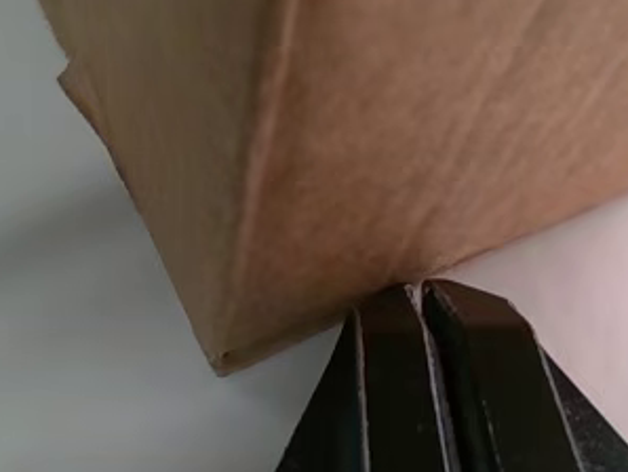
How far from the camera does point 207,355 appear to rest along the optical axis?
9.4cm

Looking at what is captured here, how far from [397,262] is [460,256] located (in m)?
0.011

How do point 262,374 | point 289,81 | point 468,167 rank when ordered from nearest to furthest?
point 289,81 < point 468,167 < point 262,374

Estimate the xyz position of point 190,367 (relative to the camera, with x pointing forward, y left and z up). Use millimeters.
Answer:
(96, 14, -15)

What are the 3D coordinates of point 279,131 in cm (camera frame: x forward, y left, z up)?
(5.4, 0.2, 0.7)

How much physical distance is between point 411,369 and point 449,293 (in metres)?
0.015

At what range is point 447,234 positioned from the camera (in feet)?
0.283

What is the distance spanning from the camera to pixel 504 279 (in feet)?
0.331

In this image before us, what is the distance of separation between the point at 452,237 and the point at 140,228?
0.039 m

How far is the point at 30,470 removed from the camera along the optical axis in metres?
0.090

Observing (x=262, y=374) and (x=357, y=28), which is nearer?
(x=357, y=28)

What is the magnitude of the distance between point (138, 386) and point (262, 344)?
0.015 m

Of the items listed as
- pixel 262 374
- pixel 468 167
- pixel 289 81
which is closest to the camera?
pixel 289 81

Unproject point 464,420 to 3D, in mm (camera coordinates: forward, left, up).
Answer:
(66, -12, -15)

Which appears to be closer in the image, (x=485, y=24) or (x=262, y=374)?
(x=485, y=24)

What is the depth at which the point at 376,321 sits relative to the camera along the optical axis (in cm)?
7.9

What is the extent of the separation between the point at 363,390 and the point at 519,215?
0.109 feet

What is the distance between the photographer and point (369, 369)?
71 millimetres

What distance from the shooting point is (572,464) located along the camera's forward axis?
0.062 m

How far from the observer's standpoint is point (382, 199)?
0.230ft

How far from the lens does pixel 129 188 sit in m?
0.102

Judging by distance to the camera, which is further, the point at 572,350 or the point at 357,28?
the point at 572,350

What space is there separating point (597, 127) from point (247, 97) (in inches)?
1.66
